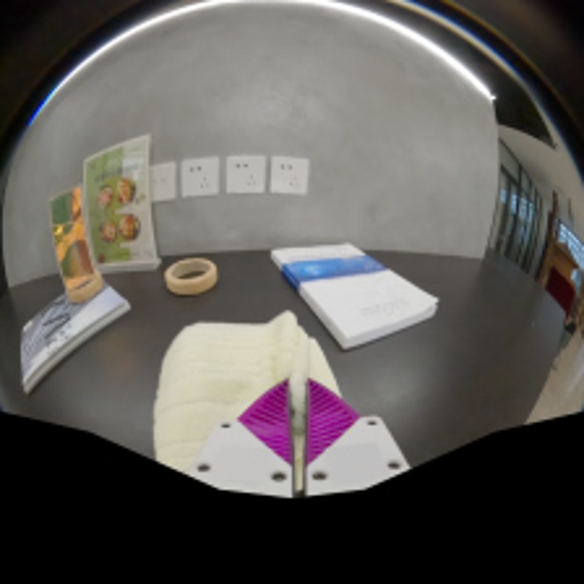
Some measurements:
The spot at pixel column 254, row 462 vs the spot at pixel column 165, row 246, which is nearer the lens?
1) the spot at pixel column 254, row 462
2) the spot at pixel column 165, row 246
1
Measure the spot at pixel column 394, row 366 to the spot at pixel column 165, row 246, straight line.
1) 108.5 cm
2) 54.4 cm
2
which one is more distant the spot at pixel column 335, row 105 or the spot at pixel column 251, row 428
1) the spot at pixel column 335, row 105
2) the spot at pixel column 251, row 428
1
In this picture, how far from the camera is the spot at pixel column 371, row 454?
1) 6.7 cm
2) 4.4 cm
1
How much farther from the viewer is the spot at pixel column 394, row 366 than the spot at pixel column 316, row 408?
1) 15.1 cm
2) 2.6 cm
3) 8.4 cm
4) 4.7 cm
1
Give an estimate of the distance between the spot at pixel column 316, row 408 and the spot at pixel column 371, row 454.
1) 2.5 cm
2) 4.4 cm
2
